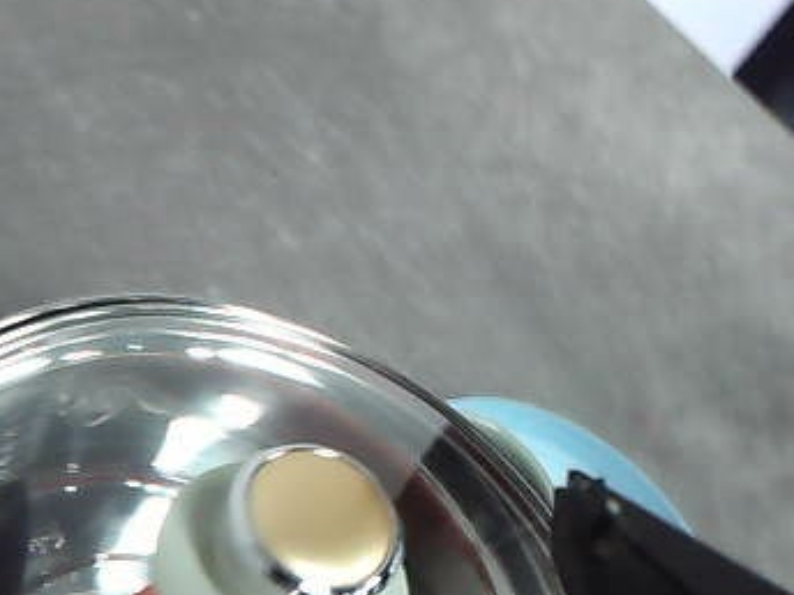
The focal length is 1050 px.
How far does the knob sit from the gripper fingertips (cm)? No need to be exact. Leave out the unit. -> 11
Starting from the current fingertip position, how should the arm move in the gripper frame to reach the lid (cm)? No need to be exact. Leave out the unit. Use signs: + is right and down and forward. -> [-1, +7, +10]
